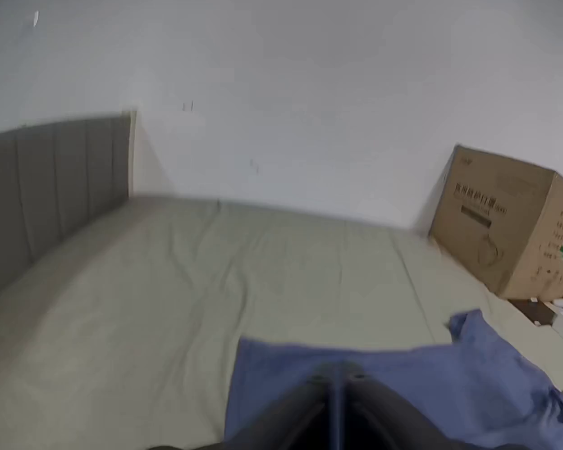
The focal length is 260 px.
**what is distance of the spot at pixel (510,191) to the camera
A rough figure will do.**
Roughly 68cm

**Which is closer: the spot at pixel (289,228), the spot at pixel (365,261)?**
The spot at pixel (365,261)

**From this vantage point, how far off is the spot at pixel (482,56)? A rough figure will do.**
Roughly 85cm

